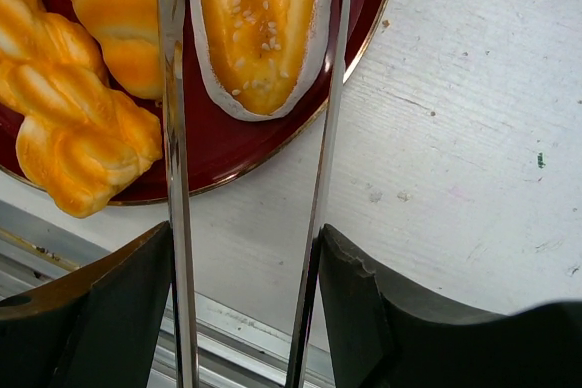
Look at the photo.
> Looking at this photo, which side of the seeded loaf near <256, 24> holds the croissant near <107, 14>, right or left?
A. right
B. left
B
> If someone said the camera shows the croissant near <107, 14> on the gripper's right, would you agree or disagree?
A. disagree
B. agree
A
